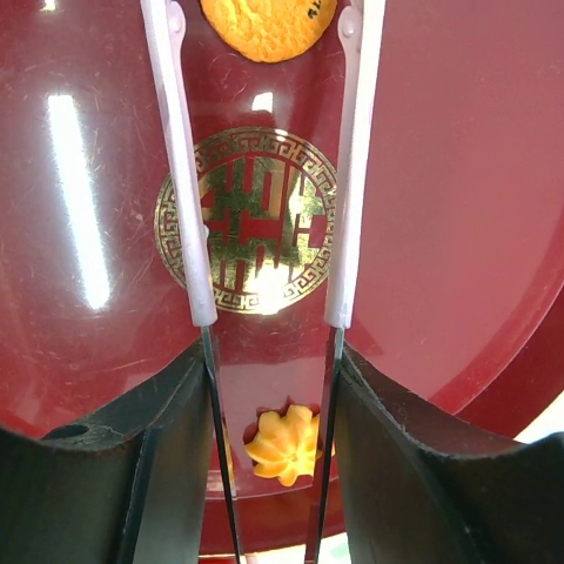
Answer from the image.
Does a rightward nudge carry the dark red plate @ (38, 299) away from the centre or toward the centre of the image?
(A) toward the centre
(B) away from the centre
(A)
A horizontal line sweeps up the photo from the bottom edge. Which of the gold emblem or the round cookie @ (268, 29) does it touch first?
(A) the round cookie
(B) the gold emblem
(B)
